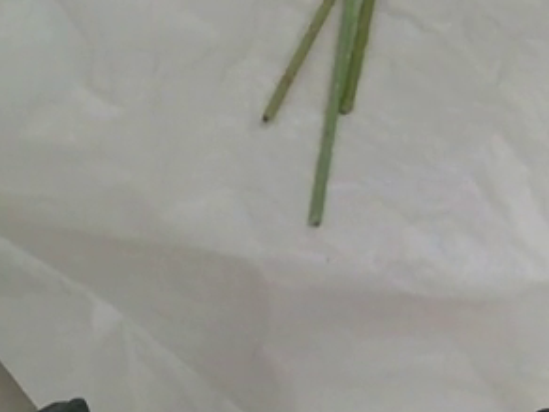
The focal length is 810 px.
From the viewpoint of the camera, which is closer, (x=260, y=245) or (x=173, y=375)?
(x=173, y=375)

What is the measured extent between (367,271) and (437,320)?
38mm

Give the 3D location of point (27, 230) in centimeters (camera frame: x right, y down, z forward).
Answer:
(-9.8, 1.1, 33.5)

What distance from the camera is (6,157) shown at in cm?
36.1

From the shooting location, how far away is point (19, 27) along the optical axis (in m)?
0.391

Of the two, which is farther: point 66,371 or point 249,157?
point 249,157

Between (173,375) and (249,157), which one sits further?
(249,157)

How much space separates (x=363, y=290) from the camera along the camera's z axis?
35.3 cm

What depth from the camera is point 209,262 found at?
1.154 ft

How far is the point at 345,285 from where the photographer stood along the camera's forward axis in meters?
0.354

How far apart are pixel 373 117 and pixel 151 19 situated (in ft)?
0.375

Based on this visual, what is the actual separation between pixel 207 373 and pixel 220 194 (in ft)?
0.309

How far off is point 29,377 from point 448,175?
8.15 inches

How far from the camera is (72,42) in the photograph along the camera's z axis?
15.40 inches

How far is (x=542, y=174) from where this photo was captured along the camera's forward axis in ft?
1.278

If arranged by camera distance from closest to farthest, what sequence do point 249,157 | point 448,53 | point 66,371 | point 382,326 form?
point 66,371, point 382,326, point 249,157, point 448,53

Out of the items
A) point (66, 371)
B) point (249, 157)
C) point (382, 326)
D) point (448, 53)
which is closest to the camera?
point (66, 371)

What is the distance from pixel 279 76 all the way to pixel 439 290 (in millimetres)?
128

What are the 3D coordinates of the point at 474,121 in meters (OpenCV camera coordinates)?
(0.099, -0.041, 0.398)

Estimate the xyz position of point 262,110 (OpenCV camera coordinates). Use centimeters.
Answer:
(-0.5, -4.4, 38.7)

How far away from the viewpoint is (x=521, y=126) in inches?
15.72

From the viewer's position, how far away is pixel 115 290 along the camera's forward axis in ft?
1.034

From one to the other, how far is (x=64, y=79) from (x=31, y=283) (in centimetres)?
11.1
